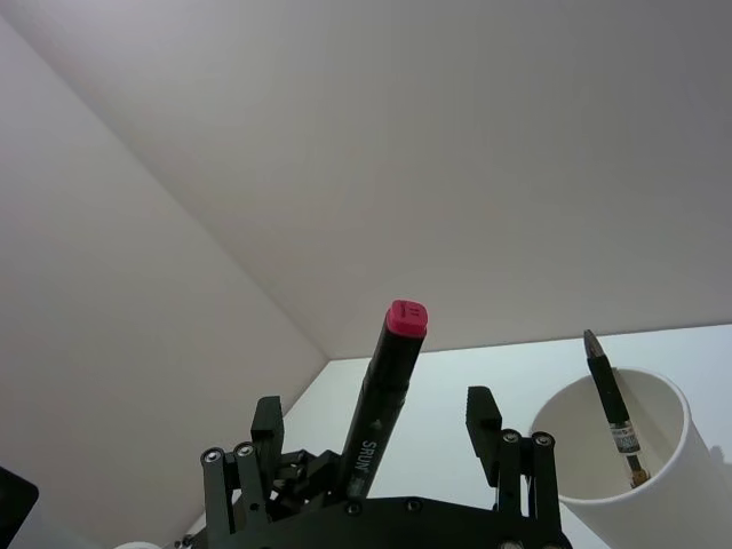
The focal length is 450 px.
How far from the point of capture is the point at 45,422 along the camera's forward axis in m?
0.68

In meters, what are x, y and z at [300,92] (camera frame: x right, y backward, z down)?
(-0.066, -0.473, -0.193)

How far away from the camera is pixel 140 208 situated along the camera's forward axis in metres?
0.80

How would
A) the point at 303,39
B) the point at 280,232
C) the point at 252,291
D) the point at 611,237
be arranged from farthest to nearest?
the point at 252,291
the point at 280,232
the point at 303,39
the point at 611,237

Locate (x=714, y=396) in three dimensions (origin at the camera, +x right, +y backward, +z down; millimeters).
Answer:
(263, -334, 91)

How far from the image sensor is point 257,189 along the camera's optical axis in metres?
0.66

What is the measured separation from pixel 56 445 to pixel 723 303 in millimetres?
860

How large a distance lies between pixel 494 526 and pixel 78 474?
792 mm

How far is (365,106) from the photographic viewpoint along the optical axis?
0.44 metres

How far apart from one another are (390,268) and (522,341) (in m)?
0.19

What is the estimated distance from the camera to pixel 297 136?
1.726 feet

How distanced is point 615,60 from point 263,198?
0.49 meters

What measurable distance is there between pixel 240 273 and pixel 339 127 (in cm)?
48.2

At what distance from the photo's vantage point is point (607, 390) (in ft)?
0.84

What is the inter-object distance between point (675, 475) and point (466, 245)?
320mm

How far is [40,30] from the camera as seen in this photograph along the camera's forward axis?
71.0cm

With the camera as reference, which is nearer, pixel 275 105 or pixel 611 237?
pixel 611 237

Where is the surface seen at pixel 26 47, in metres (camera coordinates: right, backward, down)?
(-0.562, -0.748, -0.381)

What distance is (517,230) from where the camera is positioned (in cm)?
43.6

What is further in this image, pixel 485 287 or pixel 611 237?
pixel 485 287

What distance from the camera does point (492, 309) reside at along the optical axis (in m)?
0.54

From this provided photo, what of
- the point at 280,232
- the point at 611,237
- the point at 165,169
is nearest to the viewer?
the point at 611,237

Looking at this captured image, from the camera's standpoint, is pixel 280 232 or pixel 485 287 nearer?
pixel 485 287
